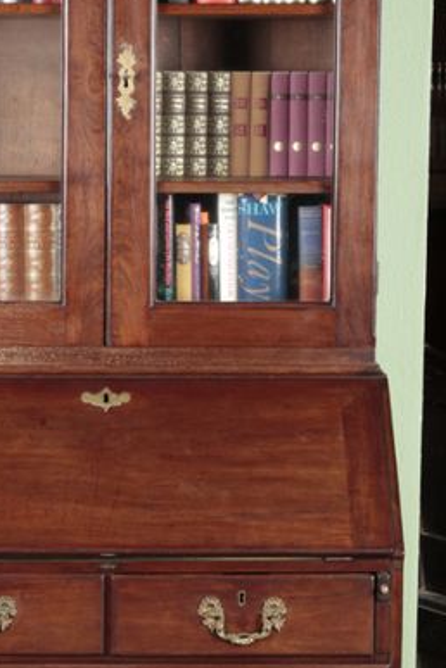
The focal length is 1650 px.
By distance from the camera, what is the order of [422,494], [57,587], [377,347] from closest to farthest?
[57,587], [377,347], [422,494]

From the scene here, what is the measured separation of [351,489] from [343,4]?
809mm

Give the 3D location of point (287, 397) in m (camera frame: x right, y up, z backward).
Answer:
(0.11, -0.11, -2.81)

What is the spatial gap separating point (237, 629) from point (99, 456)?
37 cm

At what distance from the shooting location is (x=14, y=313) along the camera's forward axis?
278cm

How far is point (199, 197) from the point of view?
9.31ft

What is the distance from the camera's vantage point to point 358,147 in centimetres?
279

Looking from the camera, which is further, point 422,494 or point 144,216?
point 422,494

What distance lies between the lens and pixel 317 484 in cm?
278

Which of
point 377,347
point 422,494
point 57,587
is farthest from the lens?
point 422,494

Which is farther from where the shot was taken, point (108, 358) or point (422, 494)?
point (422, 494)

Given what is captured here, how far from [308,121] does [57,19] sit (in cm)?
46

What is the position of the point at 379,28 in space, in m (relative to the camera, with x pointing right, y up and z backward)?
(0.26, 0.51, -2.80)

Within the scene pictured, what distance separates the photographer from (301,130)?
9.27ft

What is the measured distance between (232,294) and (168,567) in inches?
18.8

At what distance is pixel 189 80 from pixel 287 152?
0.21 metres

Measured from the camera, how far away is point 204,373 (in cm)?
281

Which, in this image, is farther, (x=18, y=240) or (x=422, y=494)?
(x=422, y=494)

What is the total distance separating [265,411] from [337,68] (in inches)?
23.2

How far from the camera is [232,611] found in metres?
2.74

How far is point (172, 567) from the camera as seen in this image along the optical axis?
273 cm

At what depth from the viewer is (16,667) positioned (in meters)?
2.73

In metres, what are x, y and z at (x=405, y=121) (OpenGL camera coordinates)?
(0.35, 0.41, -3.21)
